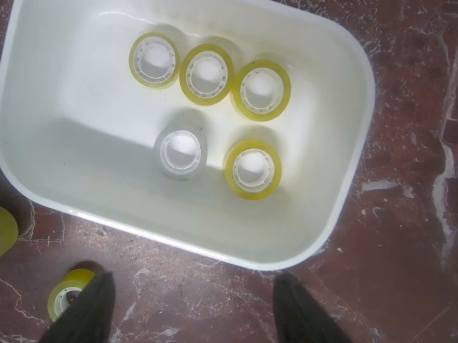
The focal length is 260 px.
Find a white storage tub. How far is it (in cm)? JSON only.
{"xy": [78, 122], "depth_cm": 23.9}
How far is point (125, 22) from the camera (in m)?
0.23
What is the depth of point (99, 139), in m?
0.24
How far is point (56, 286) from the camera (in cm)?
23.8
